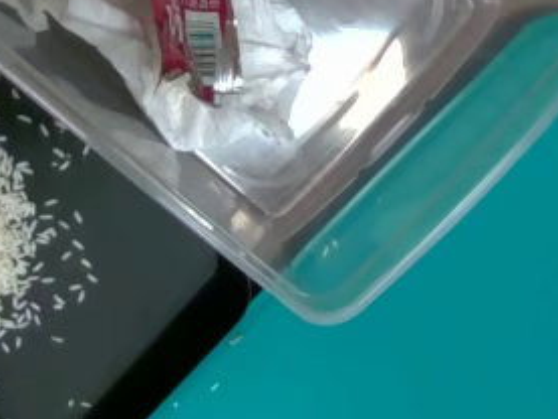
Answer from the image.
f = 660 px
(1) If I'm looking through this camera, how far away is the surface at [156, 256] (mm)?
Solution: 351 mm.
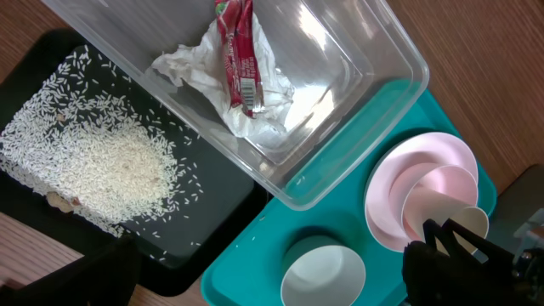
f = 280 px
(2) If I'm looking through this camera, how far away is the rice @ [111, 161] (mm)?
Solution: 312 mm.
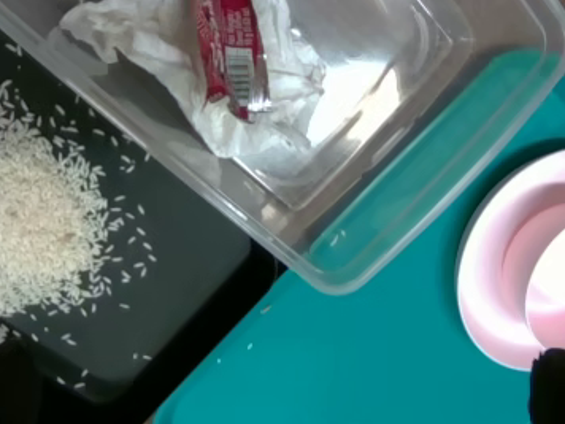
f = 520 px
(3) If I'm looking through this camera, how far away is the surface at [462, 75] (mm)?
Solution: 342 mm.
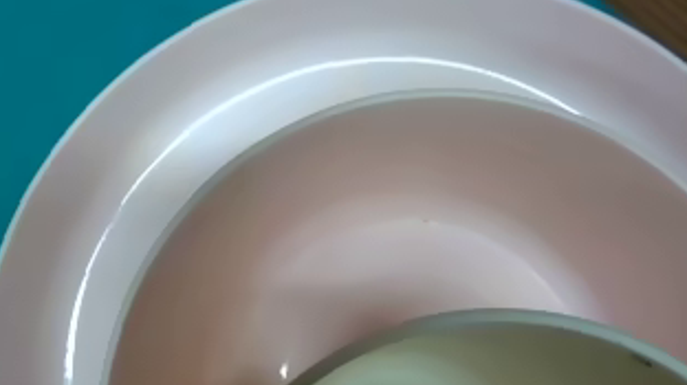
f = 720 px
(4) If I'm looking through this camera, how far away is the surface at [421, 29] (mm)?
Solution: 169 mm.
